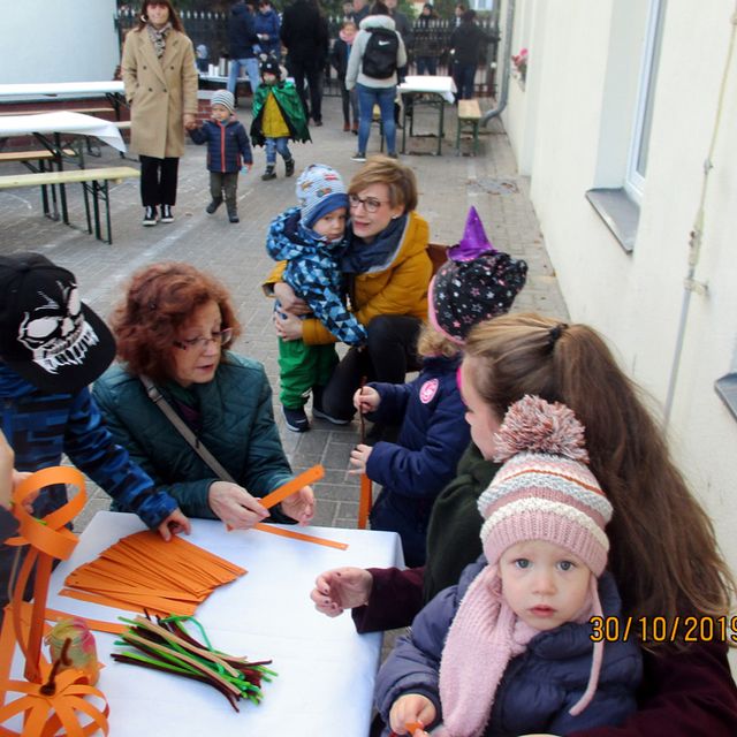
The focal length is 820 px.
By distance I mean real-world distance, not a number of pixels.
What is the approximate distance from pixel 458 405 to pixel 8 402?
1239mm

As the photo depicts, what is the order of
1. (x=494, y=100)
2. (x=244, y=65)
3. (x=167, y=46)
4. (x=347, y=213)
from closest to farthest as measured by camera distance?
(x=347, y=213), (x=167, y=46), (x=244, y=65), (x=494, y=100)

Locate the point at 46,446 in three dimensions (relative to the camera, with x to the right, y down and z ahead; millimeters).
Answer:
(-824, 199, 2105)

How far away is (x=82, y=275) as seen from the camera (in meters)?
6.89

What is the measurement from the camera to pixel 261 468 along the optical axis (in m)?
2.62

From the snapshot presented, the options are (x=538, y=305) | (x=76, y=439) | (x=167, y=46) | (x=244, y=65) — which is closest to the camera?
(x=76, y=439)

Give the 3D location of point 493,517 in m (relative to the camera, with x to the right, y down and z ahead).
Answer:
(0.21, 0.25, 1.36)

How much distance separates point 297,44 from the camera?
13477 millimetres

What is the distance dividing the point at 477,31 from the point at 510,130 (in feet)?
12.1

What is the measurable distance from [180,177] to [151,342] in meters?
8.90

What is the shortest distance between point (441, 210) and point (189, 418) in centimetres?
702

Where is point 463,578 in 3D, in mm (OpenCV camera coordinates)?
(177, 391, 1532)

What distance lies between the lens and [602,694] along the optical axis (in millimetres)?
1372

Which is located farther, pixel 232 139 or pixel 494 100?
pixel 494 100

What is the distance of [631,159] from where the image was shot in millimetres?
5496

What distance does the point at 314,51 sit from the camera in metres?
13.7

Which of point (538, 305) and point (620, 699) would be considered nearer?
point (620, 699)

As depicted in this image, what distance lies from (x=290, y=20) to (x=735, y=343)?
12.1 m

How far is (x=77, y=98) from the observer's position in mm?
12328

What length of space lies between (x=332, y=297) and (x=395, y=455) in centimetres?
147

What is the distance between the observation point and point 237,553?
2074 mm

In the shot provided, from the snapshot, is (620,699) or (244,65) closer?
(620,699)

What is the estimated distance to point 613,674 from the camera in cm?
136
